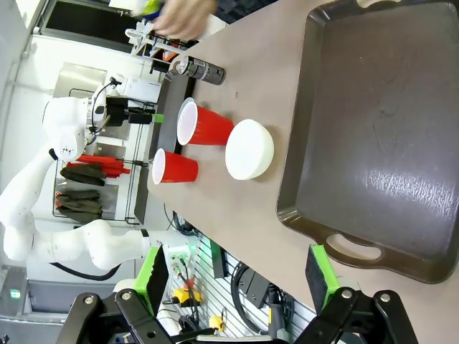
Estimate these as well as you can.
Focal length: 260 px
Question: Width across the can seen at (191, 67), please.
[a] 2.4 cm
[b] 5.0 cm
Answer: [b] 5.0 cm

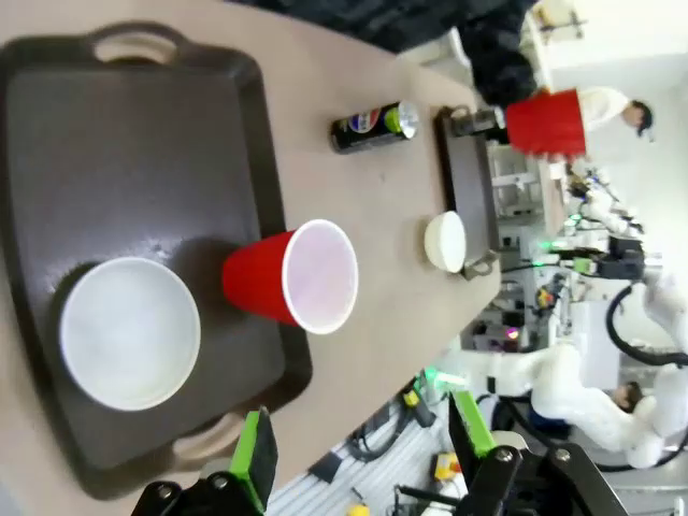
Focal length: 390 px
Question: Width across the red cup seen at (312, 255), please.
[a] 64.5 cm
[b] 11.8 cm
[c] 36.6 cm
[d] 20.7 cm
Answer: [b] 11.8 cm

